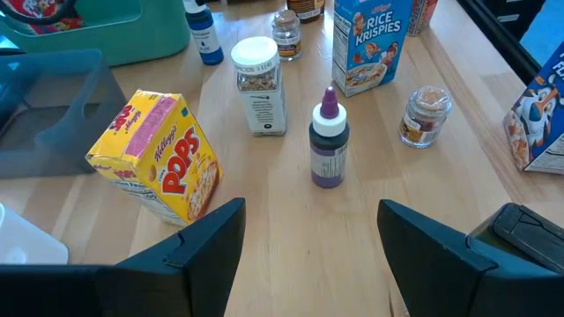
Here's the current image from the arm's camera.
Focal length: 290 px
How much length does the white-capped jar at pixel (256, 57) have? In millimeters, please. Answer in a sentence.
The longest side of the white-capped jar at pixel (256, 57) is approximately 108 millimetres.
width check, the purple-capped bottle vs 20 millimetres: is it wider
yes
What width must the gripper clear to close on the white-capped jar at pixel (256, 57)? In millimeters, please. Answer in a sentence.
The width across the white-capped jar at pixel (256, 57) works out to 45 millimetres.
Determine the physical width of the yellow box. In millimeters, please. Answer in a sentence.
From the image, the width of the yellow box is estimated at 79 millimetres.
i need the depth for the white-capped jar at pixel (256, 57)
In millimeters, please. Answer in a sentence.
The range from the camera to the white-capped jar at pixel (256, 57) is 268 millimetres.
